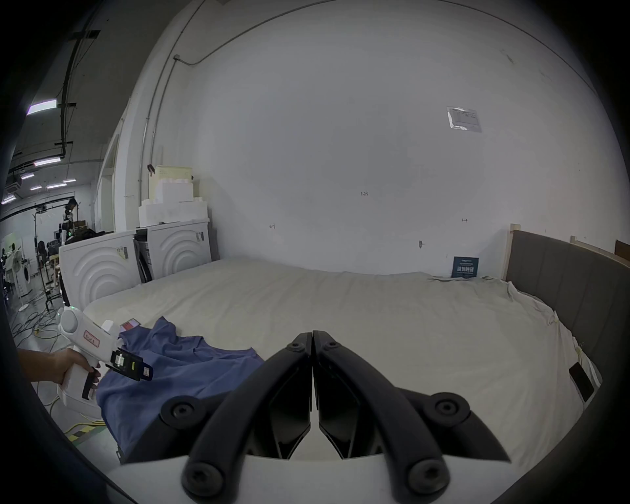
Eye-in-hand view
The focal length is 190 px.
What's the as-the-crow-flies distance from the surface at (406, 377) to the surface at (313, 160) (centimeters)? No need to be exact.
Approximately 118 cm.

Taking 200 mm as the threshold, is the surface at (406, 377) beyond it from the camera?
Yes.

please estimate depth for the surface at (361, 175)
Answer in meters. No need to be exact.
Roughly 1.01 m from the viewpoint.

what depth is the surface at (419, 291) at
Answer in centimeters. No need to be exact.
Maybe 74 cm.

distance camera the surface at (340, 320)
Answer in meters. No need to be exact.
0.58 m.

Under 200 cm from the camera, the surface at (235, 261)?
Yes.

